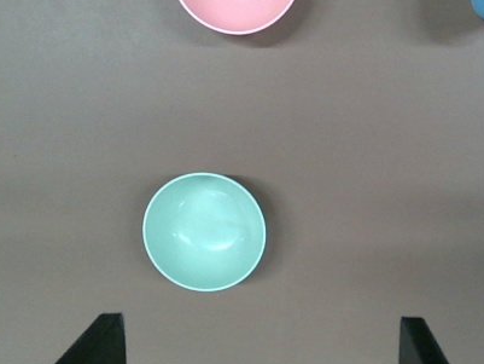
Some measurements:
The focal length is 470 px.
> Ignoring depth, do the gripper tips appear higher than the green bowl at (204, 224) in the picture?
no
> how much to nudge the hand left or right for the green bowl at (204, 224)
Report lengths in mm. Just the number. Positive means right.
-97
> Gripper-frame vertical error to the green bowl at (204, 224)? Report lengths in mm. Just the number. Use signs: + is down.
67
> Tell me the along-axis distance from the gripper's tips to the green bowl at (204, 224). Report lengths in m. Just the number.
0.393
